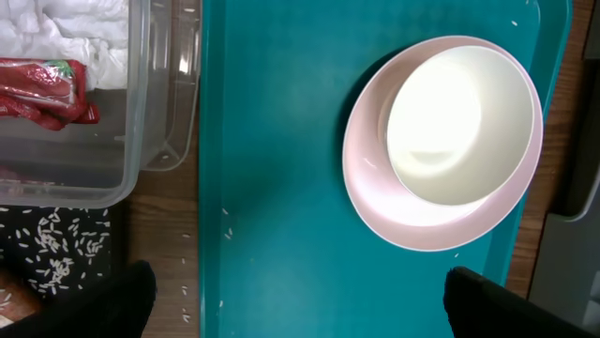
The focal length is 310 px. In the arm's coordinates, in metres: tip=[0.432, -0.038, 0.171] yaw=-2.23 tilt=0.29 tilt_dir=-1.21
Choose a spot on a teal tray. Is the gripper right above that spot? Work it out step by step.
Teal tray: at (280, 141)
Where the gripper would land: (268, 167)
Gap right in the image ≈ 0.010 m
Gap up in the image ≈ 0.023 m
Image right, in the arm's axes = (cos(yaw), sin(yaw)) = (cos(-2.23), sin(-2.23)) = (-0.612, -0.790)
Image up, in the arm's axes = (-sin(yaw), cos(yaw)) = (0.790, -0.612)
Move = gap right × image right + gap up × image up = 0.010 × (-0.612, -0.790) + 0.023 × (0.790, -0.612) = (0.012, -0.022) m
Target = tip + move = (0.432, -0.038) + (0.012, -0.022) = (0.444, -0.060) m
Length of the move = √(0.012² + (-0.022)²) = 0.025 m
Lined up (within 0.02 m)? 0.025 ≥ 0.02, so no
